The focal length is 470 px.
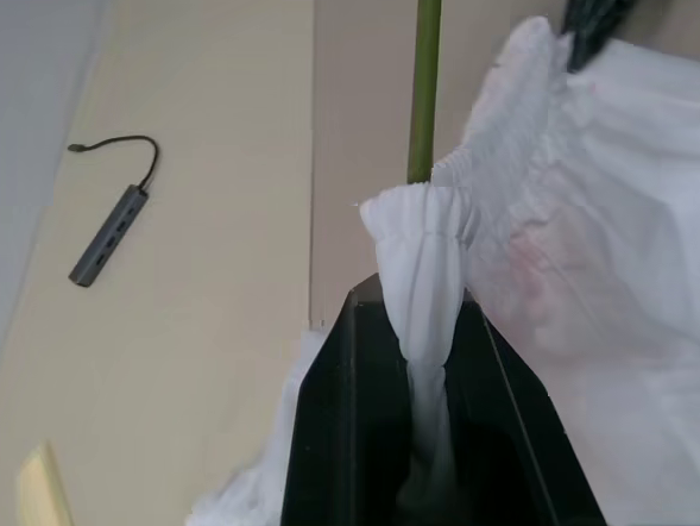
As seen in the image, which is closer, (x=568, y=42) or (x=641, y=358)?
(x=641, y=358)

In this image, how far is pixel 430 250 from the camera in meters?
0.067

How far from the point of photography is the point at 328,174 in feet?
1.198

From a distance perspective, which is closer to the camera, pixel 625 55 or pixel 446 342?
pixel 446 342

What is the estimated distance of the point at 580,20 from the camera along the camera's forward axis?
10.08 inches

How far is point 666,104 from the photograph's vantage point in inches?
8.86

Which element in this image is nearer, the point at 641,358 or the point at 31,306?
the point at 641,358

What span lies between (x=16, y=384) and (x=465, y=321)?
548mm

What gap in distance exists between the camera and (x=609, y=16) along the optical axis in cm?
25.9

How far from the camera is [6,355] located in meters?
0.498

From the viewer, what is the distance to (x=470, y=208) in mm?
69

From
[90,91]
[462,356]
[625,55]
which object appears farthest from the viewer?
[90,91]

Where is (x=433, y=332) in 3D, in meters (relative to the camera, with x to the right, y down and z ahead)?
(0.012, 0.010, 0.066)

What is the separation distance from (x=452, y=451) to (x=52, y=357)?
504mm

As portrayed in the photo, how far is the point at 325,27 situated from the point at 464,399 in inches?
17.72

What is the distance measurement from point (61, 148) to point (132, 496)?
46.4 centimetres

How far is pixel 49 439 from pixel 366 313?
46.1 cm

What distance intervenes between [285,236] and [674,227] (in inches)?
9.85

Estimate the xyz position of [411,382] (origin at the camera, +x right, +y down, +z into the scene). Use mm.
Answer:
(9, 17, 65)

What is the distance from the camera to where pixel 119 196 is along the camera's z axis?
20.00 inches

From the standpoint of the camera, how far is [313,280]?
0.332 m

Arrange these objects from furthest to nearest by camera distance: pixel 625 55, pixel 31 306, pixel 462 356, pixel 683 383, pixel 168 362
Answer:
1. pixel 31 306
2. pixel 168 362
3. pixel 625 55
4. pixel 683 383
5. pixel 462 356

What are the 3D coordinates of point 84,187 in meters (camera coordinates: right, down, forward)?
(-0.311, -0.089, 0.551)
